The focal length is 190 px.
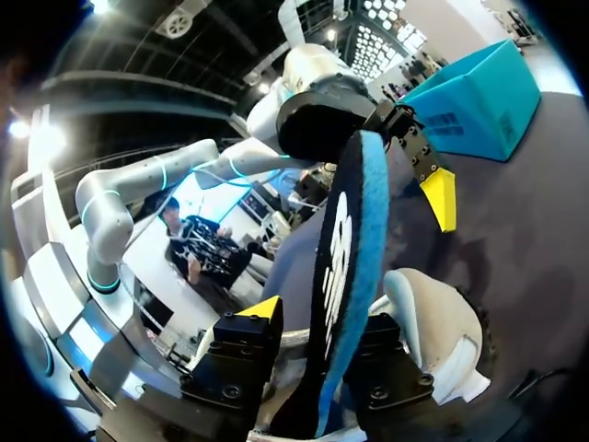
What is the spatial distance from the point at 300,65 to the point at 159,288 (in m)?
2.981

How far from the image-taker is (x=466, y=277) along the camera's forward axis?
14.4cm

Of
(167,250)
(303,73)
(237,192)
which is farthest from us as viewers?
(167,250)

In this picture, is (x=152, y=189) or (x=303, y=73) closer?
(x=303, y=73)

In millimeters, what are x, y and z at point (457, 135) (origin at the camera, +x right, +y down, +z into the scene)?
(272, -164, 244)

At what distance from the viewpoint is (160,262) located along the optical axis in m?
2.323

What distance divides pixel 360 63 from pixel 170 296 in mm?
8125

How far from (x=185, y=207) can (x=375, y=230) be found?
2245mm

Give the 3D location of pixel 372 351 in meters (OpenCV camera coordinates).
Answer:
(0.026, 0.051, 0.064)

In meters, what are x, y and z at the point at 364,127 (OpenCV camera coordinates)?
(0.051, -0.087, 0.150)

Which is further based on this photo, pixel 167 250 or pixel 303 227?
pixel 167 250

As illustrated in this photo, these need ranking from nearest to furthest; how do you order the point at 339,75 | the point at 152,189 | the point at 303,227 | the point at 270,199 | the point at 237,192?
the point at 339,75 < the point at 152,189 < the point at 303,227 < the point at 237,192 < the point at 270,199

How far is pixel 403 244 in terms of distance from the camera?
0.267m

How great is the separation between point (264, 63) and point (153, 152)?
13.583 feet

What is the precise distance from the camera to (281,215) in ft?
13.562

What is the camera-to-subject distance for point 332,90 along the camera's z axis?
177mm

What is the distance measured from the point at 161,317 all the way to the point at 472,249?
287.0 cm

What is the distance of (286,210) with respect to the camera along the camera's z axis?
4.169 metres

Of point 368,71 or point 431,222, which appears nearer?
point 431,222

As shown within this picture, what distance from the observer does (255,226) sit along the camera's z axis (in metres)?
3.828

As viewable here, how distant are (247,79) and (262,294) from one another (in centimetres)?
652.5

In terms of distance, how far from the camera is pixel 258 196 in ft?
13.458

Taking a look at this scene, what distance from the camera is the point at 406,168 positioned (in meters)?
0.442
